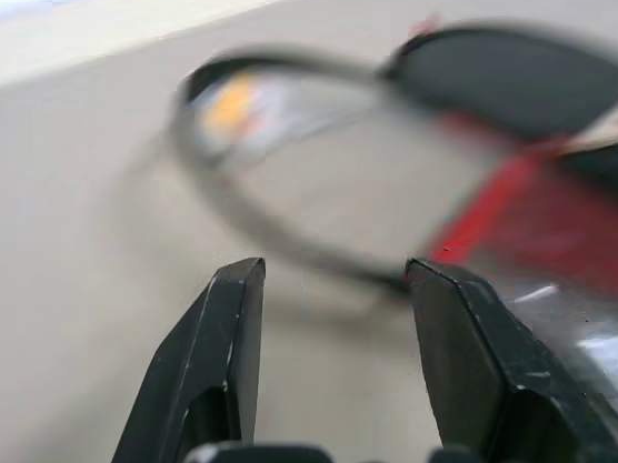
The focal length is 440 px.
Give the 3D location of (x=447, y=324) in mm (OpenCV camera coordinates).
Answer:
(25, 17, 80)

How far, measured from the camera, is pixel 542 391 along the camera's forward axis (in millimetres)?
62

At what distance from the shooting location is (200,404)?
0.06 meters

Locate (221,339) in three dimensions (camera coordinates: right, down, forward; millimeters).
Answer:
(-14, 17, 67)

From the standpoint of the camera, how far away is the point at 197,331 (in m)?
0.07

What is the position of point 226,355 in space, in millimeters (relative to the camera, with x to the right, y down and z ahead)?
(-12, 19, 65)

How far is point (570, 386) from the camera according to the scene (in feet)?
0.21

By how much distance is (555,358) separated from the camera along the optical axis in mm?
67

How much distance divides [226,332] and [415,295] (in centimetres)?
4.9

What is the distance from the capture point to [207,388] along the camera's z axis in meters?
0.06

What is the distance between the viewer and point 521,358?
66mm

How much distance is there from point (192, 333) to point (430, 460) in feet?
0.13

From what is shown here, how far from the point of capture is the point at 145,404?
6.0 cm

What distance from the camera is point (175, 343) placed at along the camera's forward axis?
68 millimetres
